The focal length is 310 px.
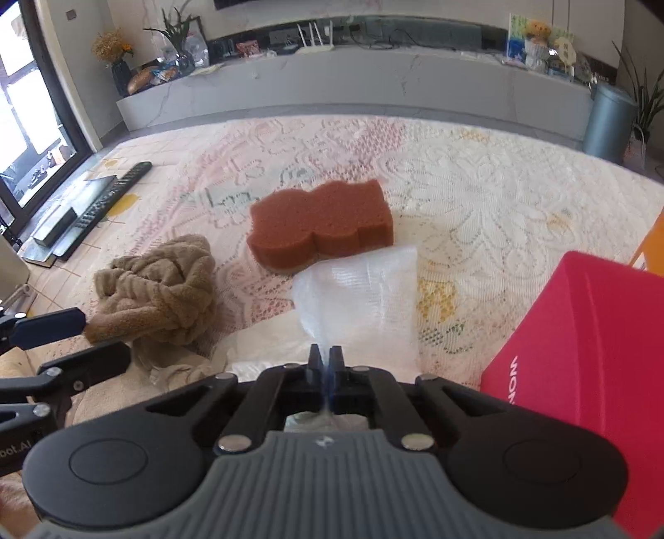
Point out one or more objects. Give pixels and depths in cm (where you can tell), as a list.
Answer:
- lace-covered table (477,195)
- brown sponge (322,224): 24.2 cm
- clear plastic bag (361,298)

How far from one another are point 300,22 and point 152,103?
1154 mm

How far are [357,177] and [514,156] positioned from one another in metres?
0.222

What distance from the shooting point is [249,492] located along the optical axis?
0.043 meters

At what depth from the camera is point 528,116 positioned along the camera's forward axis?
3.843 ft

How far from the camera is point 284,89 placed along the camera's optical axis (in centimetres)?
145.9

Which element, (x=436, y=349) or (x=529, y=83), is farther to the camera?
(x=529, y=83)

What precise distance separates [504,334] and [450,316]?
0.145 ft

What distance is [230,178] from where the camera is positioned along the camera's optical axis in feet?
1.204

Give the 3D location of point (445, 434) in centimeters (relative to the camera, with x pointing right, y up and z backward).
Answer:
(2.7, -3.6, -6.3)

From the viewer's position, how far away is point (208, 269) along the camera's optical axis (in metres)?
0.202

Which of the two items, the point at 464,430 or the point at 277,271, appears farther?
the point at 277,271

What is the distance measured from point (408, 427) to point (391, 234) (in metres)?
0.193

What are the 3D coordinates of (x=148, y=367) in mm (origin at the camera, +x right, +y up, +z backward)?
(-131, -62, -192)

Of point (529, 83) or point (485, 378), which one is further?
point (529, 83)

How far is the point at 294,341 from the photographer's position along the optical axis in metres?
0.206

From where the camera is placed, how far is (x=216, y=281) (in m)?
0.262

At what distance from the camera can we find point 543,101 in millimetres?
1067
